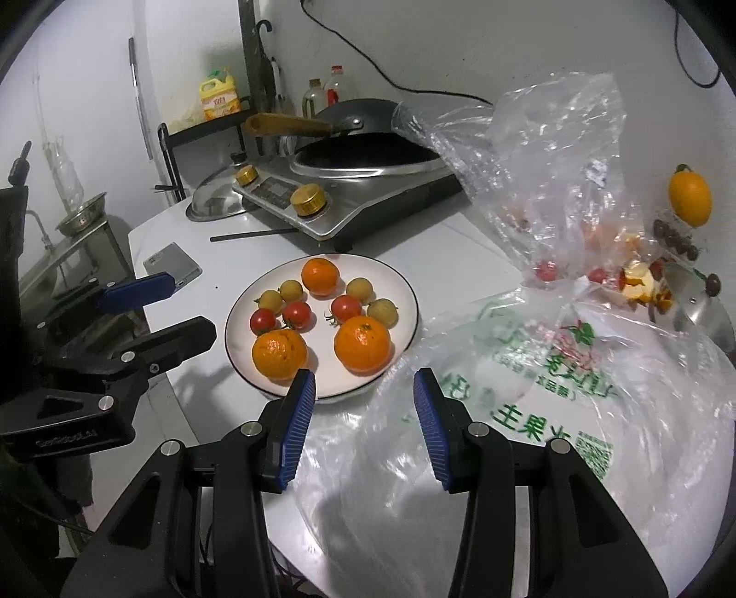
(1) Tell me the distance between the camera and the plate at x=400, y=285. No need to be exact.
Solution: about 269 millimetres
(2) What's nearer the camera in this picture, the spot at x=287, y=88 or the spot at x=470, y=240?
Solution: the spot at x=470, y=240
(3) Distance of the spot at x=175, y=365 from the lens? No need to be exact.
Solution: about 105 millimetres
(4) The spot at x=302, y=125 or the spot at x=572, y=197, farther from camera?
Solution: the spot at x=302, y=125
